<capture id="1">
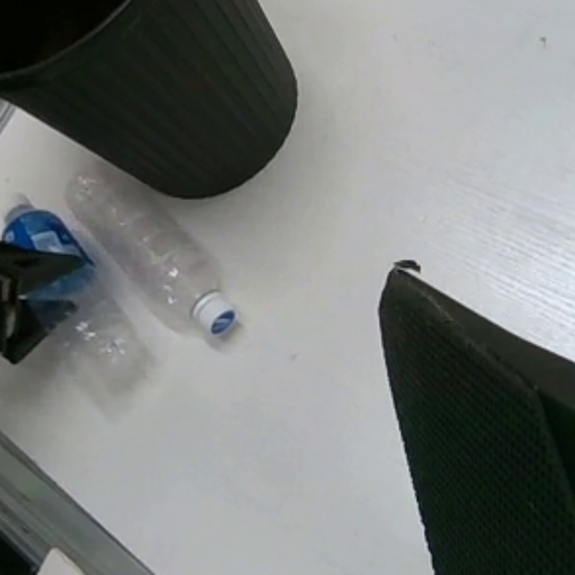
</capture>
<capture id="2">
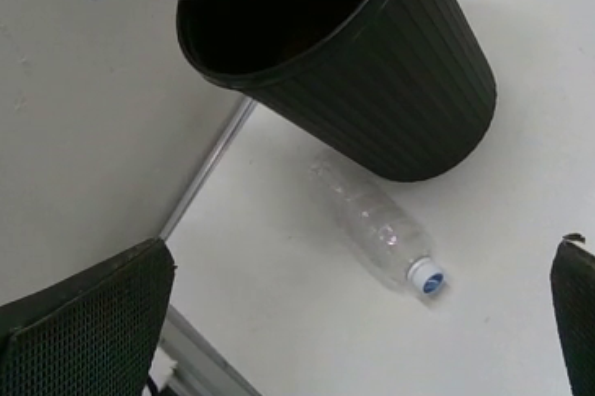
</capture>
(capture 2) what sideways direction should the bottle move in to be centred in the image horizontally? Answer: Left.
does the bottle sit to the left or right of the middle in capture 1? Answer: Left.
